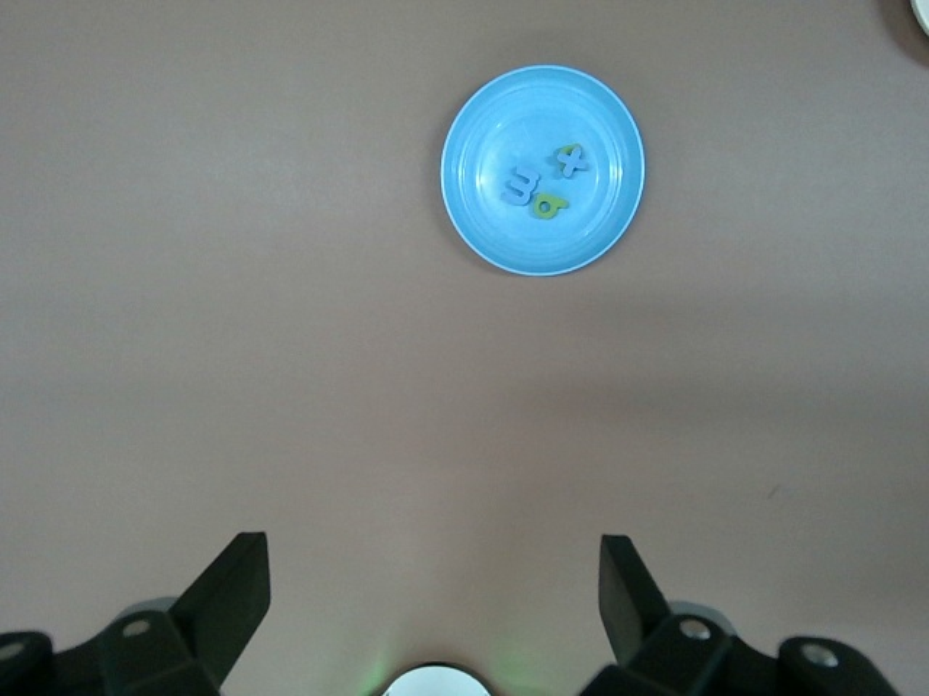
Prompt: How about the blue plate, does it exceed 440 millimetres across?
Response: No.

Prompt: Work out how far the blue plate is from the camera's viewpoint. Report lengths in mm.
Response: Roughly 577 millimetres.

